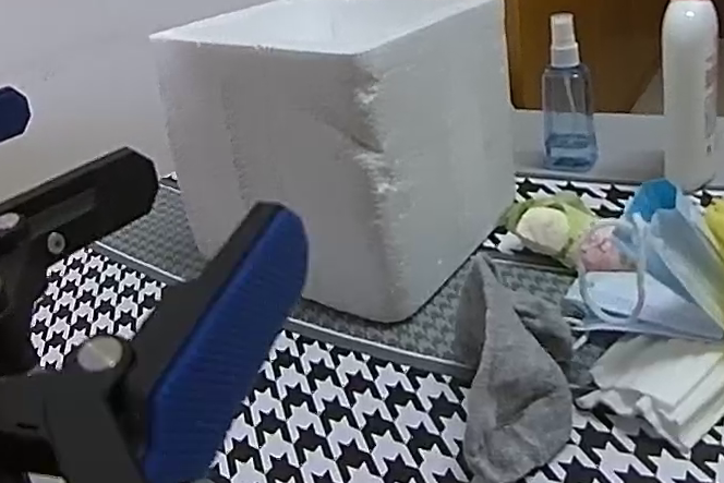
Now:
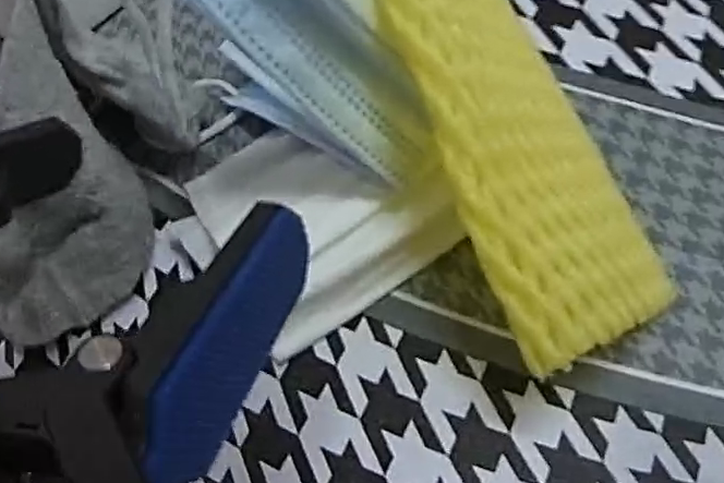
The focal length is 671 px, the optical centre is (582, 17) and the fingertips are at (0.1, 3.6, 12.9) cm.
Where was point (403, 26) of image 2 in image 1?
out of view
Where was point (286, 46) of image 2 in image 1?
[684, 268]
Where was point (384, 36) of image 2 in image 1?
out of view
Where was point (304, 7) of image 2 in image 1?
[689, 245]
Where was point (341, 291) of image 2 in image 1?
[709, 407]
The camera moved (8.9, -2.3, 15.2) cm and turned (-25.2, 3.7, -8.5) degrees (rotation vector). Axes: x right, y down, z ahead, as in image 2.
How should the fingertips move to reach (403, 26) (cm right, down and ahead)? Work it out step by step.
In image 1: out of view, so can't triangulate
Depth ≈ 15.4 cm
Right of the camera = (x − centre x) × depth ÷ focal length = (403 − 582) × 15.4 ÷ 671 = -4.1 cm
Down from the camera = (y − centre y) × depth ÷ focal length = (26 − 17) × 15.4 ÷ 671 = 0.2 cm
Offset = (right, down, depth) − fingertips = (-4.1, 0.2, 15.4) − (0.1, 3.6, 12.9) = (-4.2, -3.4, 2.5) cm
Would closing now pinch that exact spot? no
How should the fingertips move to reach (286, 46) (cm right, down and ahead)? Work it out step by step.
In image 1: (684, 268)
Lens distortion: too large to triangulate
Depth ≈ 14.8 cm
Right of the camera ≈ -7.0 cm
Down from the camera ≈ 0.7 cm
Offset = (right, down, depth) − fingertips = (-7.0, 0.7, 14.8) − (0.1, 3.6, 12.9) = (-7.1, -2.9, 1.9) cm
Would closing now pinch that exact spot? no
